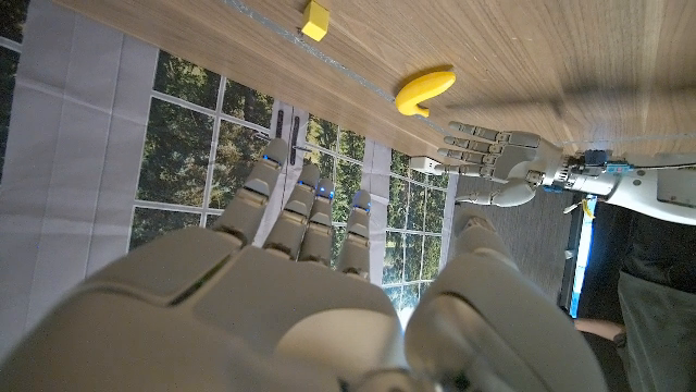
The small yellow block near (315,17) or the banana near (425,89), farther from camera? The banana
